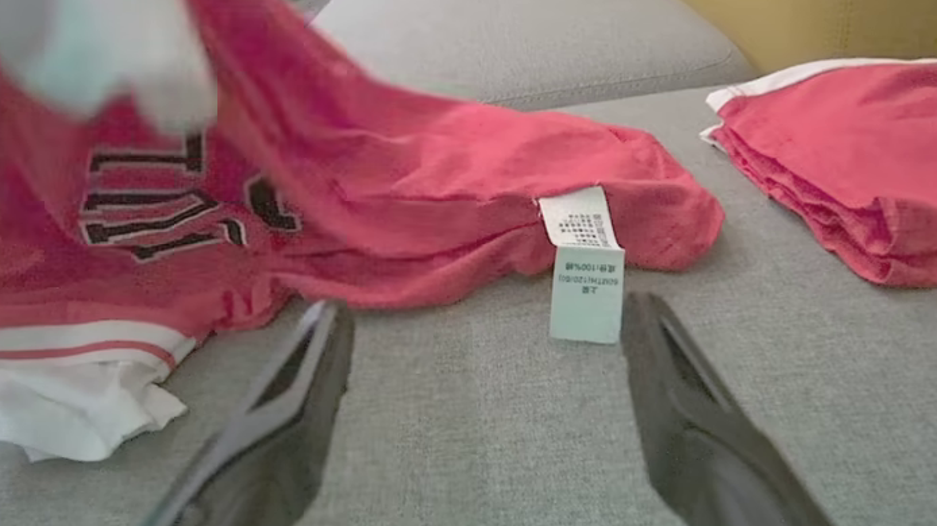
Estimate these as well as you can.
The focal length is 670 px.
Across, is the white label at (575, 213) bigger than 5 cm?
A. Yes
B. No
B
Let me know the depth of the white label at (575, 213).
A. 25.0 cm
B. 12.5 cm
A
